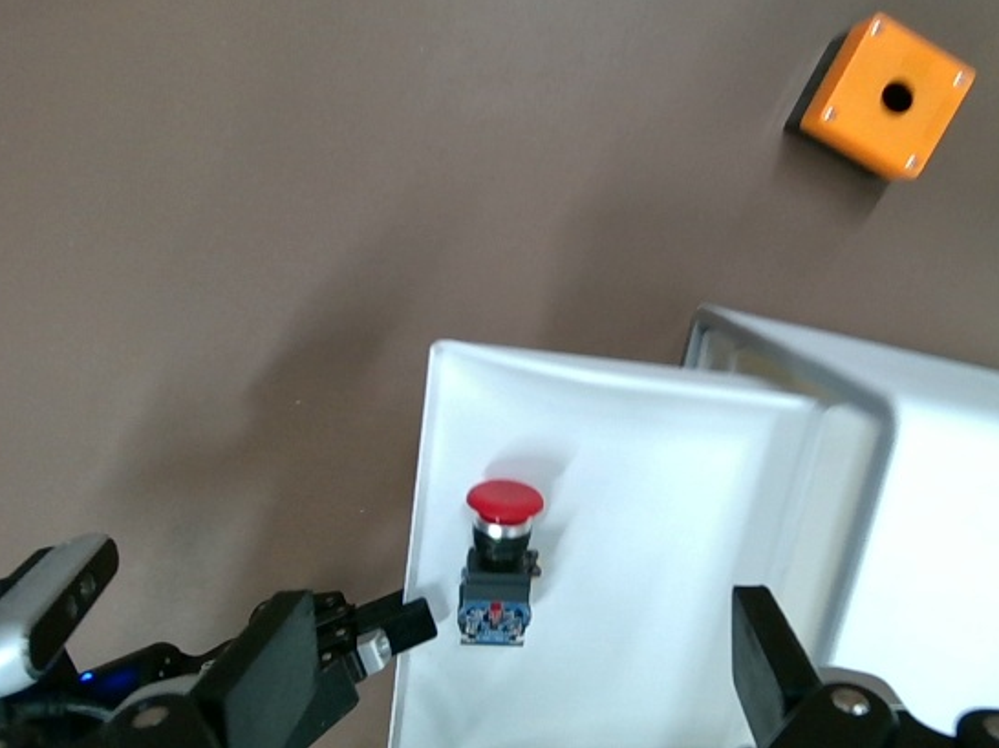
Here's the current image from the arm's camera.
right shift needed to reach the red-capped button?
=> no
How far ahead of your fingertips is the red-capped button, counting only the way the gripper faces (inches)?
=> Estimated 6.5 in.
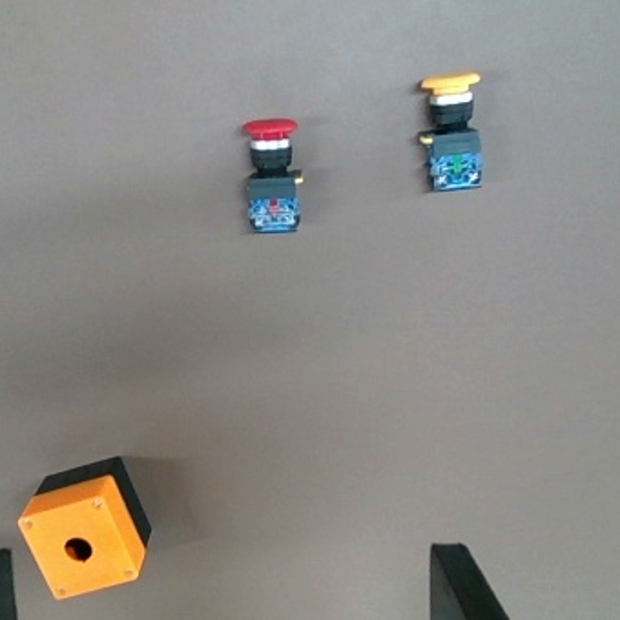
right shift needed to reach the red-capped button?
=> yes
How far ahead of your fingertips is the red-capped button, counting only the way the gripper faces (inches)?
=> Estimated 13.3 in.
